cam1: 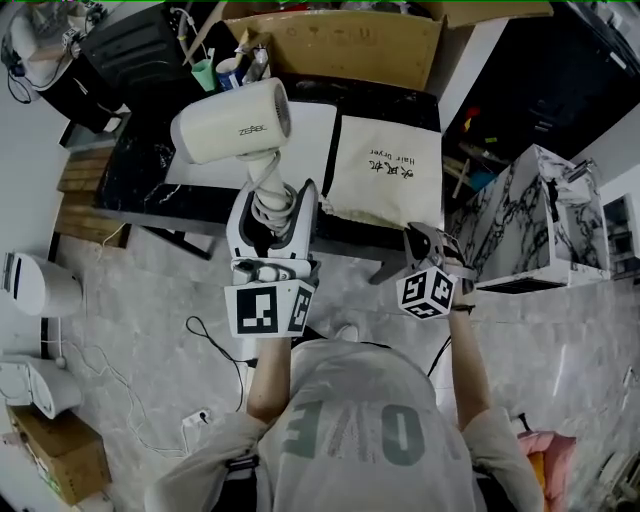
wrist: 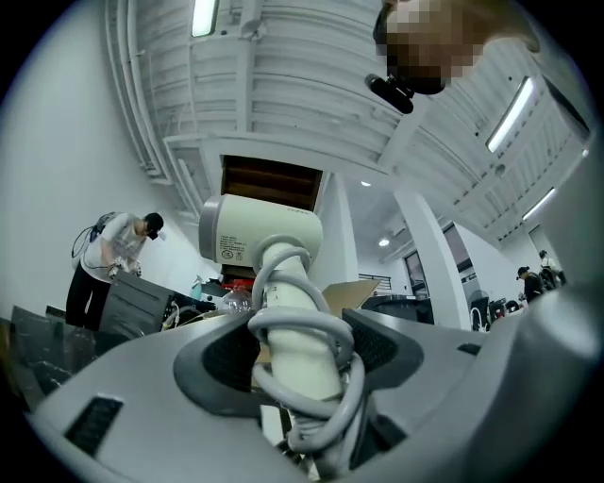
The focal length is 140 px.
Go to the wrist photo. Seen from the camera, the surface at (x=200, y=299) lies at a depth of 94 centimetres.
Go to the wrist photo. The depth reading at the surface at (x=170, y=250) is 215 centimetres.
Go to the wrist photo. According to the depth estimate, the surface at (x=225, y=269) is 229 centimetres from the camera.
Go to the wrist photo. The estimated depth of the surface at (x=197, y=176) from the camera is 171 centimetres.
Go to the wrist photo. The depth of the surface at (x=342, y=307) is 61 centimetres.
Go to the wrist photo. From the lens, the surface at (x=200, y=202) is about 199 centimetres away.
